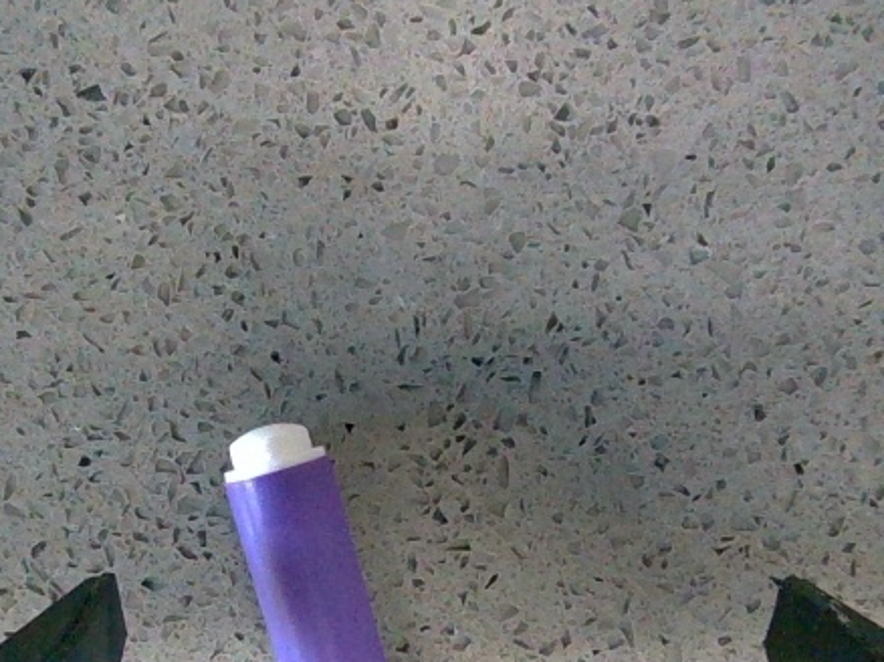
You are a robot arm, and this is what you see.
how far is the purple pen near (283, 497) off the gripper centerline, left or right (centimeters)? left by 2.1 cm
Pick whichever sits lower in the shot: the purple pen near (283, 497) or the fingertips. the fingertips
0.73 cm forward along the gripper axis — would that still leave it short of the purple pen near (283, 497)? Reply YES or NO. YES
